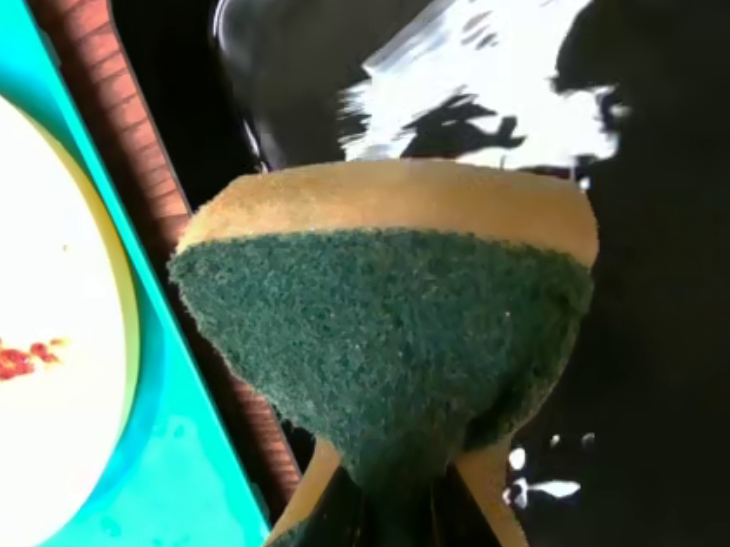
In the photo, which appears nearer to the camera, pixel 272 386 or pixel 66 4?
pixel 272 386

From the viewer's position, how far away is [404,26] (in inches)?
6.41

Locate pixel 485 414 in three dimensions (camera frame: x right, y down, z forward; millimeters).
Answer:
(17, 20, 79)

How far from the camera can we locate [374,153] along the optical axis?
17.1cm

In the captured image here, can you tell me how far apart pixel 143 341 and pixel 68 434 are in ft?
0.163

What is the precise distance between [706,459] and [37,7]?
0.859ft

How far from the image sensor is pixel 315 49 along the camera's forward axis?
17.1 cm

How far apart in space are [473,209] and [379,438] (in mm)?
34

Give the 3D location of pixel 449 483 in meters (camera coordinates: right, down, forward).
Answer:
(0.012, 0.030, 0.078)

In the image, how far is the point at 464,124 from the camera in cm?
16.3

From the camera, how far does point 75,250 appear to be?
20.4 cm

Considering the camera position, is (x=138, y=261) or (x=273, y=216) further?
(x=138, y=261)

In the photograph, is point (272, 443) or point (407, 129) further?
point (272, 443)

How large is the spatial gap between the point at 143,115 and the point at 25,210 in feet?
0.189

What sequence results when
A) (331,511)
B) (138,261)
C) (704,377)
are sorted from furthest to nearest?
1. (138,261)
2. (704,377)
3. (331,511)

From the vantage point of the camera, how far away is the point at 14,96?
204 millimetres

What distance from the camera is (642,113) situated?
150 millimetres

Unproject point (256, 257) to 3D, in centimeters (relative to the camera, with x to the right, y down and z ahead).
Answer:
(-1.5, -0.2, 7.9)

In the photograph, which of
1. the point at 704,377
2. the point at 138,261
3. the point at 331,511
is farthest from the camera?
the point at 138,261

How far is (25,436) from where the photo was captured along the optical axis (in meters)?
0.223

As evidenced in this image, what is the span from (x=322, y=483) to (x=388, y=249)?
0.115 feet

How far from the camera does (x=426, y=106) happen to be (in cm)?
16.5

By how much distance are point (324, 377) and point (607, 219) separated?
113mm
